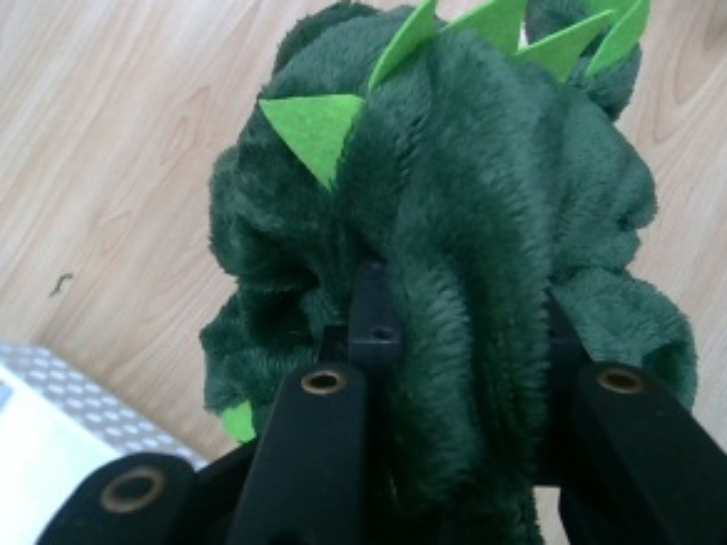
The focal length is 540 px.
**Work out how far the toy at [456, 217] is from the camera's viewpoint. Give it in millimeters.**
78 mm

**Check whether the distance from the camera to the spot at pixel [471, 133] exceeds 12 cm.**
no

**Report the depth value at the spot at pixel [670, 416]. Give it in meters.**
0.064 m

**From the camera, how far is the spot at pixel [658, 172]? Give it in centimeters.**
30.4 cm

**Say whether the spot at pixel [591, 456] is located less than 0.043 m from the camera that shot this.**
no

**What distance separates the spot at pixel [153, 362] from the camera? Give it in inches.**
13.5 in

